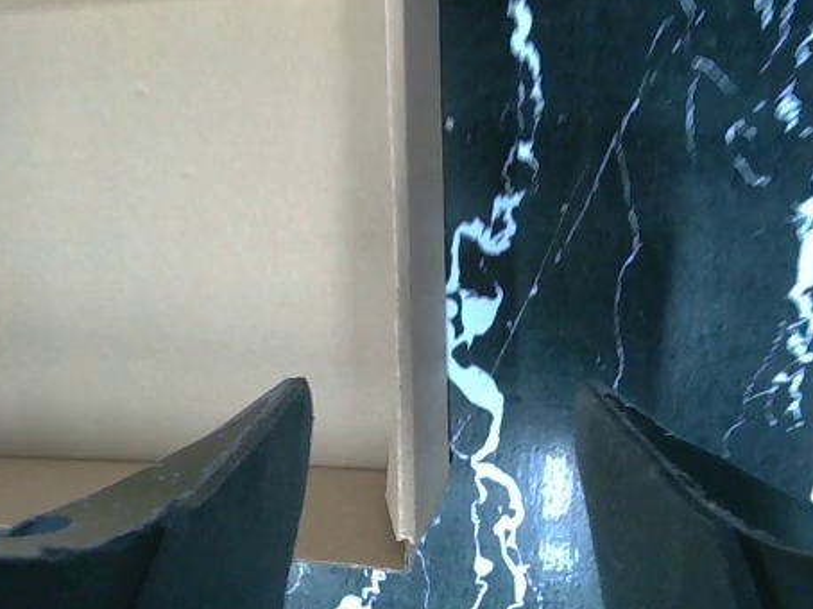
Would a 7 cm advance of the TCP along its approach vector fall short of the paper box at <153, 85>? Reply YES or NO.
YES
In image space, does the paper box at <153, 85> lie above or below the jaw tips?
above
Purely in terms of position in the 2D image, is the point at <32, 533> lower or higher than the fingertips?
lower
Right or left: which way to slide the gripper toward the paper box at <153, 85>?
left
